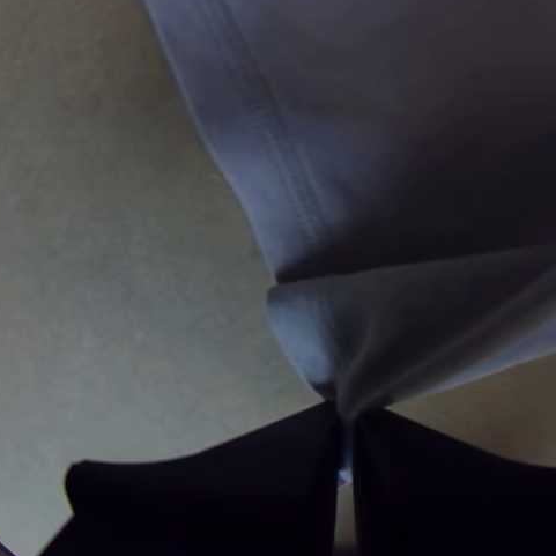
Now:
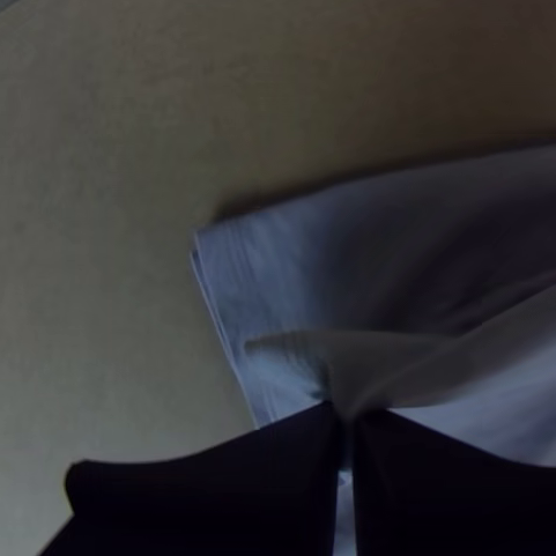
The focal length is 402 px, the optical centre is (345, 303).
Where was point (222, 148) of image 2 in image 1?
out of view
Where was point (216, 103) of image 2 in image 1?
out of view
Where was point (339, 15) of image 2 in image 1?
out of view
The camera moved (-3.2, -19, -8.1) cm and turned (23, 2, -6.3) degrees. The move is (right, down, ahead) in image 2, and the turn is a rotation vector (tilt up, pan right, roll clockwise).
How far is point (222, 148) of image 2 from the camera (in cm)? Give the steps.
Same point in image 1: out of view, so can't triangulate
Depth by eye ~ 18.0 cm
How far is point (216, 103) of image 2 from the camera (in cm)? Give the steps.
Same point in image 1: out of view, so can't triangulate
Depth by eye ~ 17.9 cm
